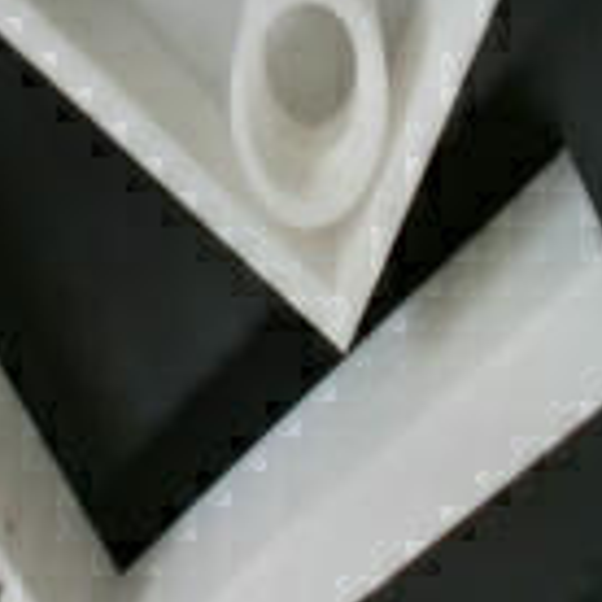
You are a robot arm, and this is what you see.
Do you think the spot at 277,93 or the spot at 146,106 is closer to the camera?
The spot at 146,106.

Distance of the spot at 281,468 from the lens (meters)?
0.191 meters.

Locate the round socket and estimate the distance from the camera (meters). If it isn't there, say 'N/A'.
311,58, 0.170 meters

